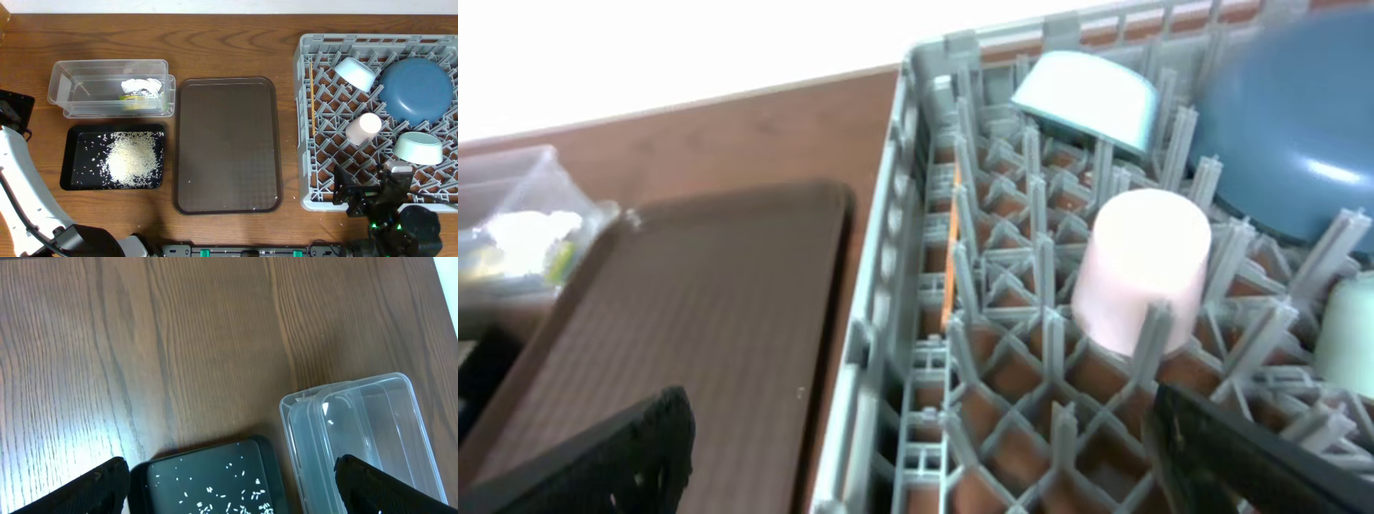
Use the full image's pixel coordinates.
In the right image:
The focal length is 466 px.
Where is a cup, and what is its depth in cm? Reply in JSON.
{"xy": [1143, 265], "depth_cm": 23.6}
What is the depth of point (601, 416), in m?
0.38
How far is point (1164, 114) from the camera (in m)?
0.38
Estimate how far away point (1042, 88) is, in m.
0.34
